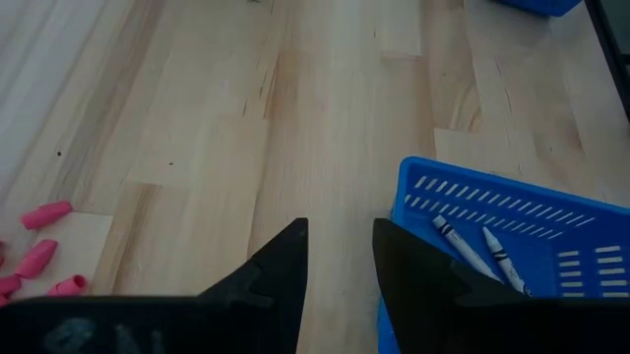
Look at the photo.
Comparing distances from the fingertips to the red-pink crayon at pixel <51, 211> and to the pink crayon at pixel <73, 286>, the shorter one belongs to the pink crayon.
